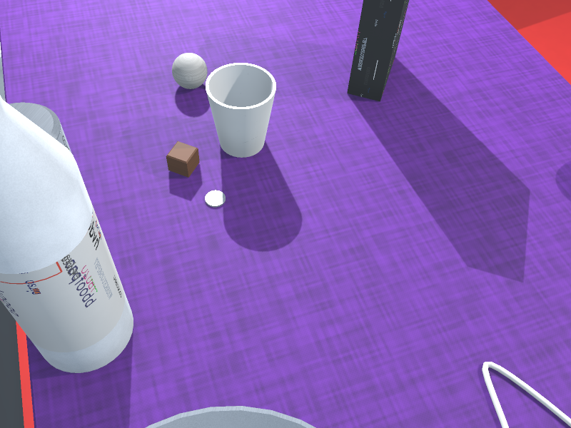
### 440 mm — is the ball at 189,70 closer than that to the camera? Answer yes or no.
no

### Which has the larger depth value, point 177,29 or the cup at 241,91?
It's point 177,29.

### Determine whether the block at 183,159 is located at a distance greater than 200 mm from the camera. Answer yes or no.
yes

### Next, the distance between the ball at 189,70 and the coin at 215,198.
The distance is about 162 mm.

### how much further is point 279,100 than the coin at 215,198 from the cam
The gap is 93 mm.

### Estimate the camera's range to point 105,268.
374 mm, roughly.

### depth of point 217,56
That's 680 mm.

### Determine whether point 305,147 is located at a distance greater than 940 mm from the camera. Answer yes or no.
no

